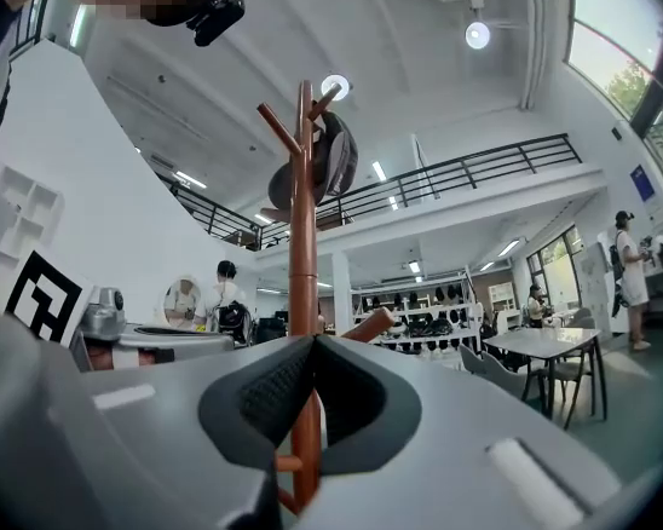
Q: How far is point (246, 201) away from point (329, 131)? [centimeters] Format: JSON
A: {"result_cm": 659.7}
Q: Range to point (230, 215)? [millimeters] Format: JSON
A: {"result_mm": 4141}
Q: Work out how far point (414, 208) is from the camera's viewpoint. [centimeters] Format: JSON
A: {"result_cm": 285.5}
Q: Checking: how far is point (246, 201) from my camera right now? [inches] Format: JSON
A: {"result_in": 228.3}
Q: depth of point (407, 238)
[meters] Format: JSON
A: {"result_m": 3.043}
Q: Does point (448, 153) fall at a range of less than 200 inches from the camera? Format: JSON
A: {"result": true}
